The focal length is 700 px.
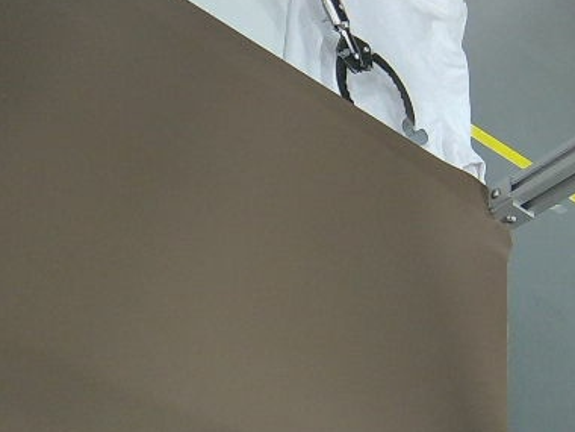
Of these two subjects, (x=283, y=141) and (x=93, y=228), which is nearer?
(x=93, y=228)

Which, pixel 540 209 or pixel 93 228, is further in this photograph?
pixel 540 209

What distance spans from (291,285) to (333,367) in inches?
2.54

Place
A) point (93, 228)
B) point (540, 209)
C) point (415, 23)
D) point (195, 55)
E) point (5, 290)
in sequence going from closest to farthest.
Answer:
point (5, 290), point (93, 228), point (195, 55), point (540, 209), point (415, 23)

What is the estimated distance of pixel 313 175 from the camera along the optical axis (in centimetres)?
56.4

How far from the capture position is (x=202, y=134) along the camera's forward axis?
20.44 inches

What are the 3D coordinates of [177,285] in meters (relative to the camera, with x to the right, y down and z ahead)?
(-0.072, 0.046, 0.452)

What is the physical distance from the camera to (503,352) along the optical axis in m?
0.598

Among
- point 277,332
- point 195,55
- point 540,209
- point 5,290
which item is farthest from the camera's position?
point 540,209

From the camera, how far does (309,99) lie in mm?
596

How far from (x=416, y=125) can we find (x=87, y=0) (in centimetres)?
41.9

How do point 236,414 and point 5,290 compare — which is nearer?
point 5,290

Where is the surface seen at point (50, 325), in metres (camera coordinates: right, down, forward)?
(-0.136, 0.063, 0.392)

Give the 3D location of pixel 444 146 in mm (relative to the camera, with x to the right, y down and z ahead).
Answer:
(174, -78, 807)

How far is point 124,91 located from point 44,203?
115 mm

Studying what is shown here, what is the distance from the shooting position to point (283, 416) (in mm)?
456

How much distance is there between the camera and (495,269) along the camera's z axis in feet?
2.082

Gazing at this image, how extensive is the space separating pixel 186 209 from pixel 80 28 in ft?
0.511

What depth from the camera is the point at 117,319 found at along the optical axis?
1.368 ft

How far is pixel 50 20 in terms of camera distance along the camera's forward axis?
48.8cm

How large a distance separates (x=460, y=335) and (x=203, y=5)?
15.98 inches

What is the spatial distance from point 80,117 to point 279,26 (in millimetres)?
349

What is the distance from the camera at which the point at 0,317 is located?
0.377 m
